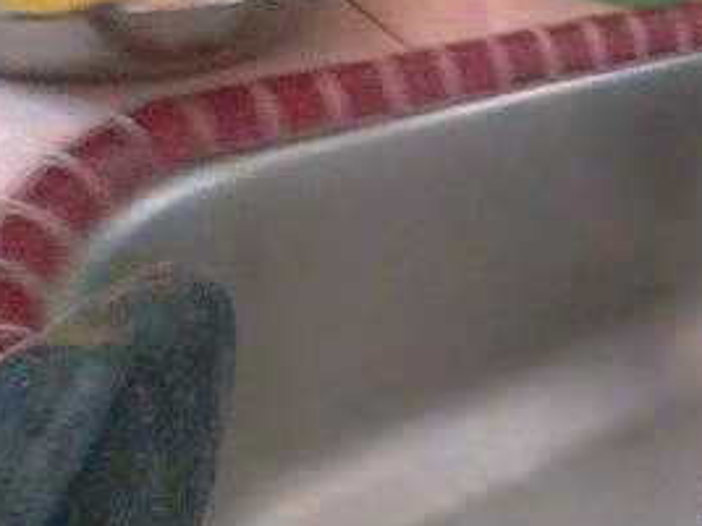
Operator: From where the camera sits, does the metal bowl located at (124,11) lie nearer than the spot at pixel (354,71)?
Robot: Yes
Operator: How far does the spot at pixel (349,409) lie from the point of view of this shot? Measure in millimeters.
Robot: 348 millimeters
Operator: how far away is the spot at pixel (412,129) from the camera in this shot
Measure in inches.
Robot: 12.0 inches
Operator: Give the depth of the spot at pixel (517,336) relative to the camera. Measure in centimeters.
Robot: 37.5 centimeters
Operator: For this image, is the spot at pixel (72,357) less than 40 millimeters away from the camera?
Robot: No
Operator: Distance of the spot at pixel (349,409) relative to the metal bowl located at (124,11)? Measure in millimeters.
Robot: 151 millimeters
